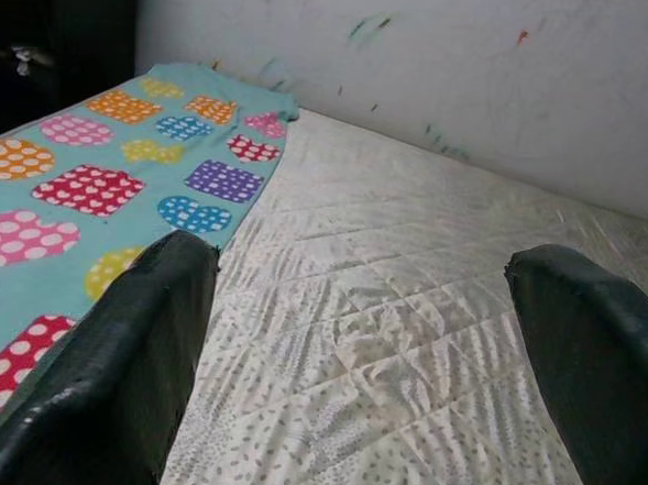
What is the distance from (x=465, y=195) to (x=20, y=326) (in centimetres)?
99.9

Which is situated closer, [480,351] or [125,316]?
[125,316]

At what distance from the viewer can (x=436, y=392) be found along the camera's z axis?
59.3cm

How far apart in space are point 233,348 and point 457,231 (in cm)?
60.9

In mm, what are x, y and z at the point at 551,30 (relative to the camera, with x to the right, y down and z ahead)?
(618, -576, 1197)

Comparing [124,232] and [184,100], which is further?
[184,100]

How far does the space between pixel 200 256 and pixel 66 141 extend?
0.908 m

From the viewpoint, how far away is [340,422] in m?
0.517

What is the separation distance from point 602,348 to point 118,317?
73 millimetres

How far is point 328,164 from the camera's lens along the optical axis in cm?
109.8

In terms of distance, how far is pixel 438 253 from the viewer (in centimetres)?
88.7

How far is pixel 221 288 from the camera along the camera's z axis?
0.646 metres

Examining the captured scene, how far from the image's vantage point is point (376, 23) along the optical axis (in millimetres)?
1268

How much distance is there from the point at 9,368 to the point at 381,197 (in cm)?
76.1

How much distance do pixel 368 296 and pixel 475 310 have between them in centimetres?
19.6

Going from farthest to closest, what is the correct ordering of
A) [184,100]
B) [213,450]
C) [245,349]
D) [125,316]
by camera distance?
[184,100] → [245,349] → [213,450] → [125,316]

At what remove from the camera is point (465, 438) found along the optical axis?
1.786 ft

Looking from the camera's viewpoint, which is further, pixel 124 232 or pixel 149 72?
pixel 149 72

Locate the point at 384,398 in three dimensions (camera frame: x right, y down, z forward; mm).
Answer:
(76, 196, 563)

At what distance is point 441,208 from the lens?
106.6 centimetres

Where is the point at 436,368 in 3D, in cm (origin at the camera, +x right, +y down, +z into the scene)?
(15.8, 17.7, 62.7)

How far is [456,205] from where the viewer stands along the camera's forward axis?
43.64 inches

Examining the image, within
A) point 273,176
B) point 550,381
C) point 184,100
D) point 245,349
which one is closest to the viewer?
point 550,381
